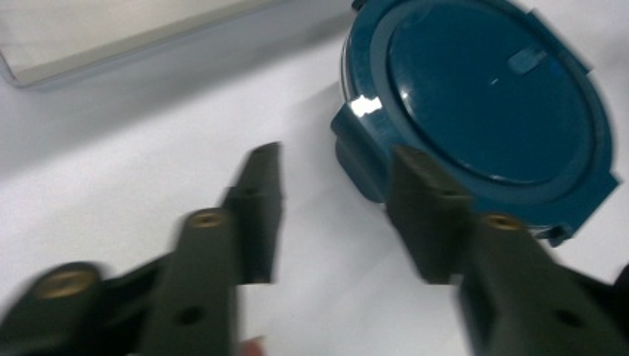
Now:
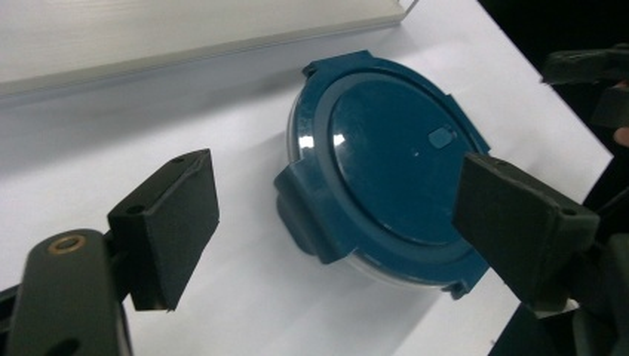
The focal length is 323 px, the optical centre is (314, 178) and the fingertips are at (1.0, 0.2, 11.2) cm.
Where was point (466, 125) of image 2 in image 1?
[554, 44]
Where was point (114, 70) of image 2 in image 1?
[163, 34]
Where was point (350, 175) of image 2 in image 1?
[418, 113]
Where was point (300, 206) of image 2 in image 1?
[362, 150]
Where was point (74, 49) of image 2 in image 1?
[124, 18]
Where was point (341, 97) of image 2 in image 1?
[398, 27]
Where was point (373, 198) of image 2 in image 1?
[446, 135]
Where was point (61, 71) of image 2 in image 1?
[114, 41]
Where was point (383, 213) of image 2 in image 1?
[459, 150]
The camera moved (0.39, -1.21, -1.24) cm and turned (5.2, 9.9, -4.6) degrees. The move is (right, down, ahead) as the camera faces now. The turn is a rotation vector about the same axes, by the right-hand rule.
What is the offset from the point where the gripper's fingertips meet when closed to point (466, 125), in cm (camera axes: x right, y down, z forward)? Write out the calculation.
In image 1: (554, 44)
Lens distortion: small
Corrected for the turn = (554, 44) rotated by (-5.2, -9.9, 4.6) degrees = (479, 104)
Disparity in y = 104 - 125 = -21 px
Pixels from centre = 104 - 178 = -74 px
Depth = (focal length · move down - pixels from centre · move ahead) / disparity = (323 · (-1.21) - (-74) · (-1.24)) / (-21) = (-390.83 - 91.76) / (-21) = -482.59 / (-21) = 23.0 cm
Right of the camera = (x - centre x) · depth / focal length = (466 - 314) · 23.0 / 323 = 10.8 cm
Down from the camera = (y - centre y) · depth / focal length = (125 - 178) · 23.0 / 323 = -3.8 cm
Offset = (right, down, depth) - fingertips = (10.8, -3.8, 23.0) - (1.0, 0.2, 11.2) = (9.8, -4.0, 11.8) cm
If I closed now, would that point be between the fingertips? no
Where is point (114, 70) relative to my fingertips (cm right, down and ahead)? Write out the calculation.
In image 1: (163, 34)
Lens distortion: small
Corrected for the turn = (163, 34) rotated by (-5.2, -9.9, 4.6) degrees = (108, 41)
Disparity in y = 41 - 70 = -29 px
Pixels from centre = 41 - 178 = -137 px
Depth = (focal length · move down - pixels from centre · move ahead) / disparity = (323 · (-1.21) - (-137) · (-1.24)) / (-29) = (-390.83 - 169.88) / (-29) = -560.71 / (-29) = 19.3 cm
Right of the camera ≈ -12.1 cm
Down from the camera ≈ -6.5 cm
Offset = (right, down, depth) - fingertips = (-12.1, -6.5, 19.3) - (1.0, 0.2, 11.2) = (-13.1, -6.7, 8.1) cm
If I closed now, would that point be between the fingertips? no
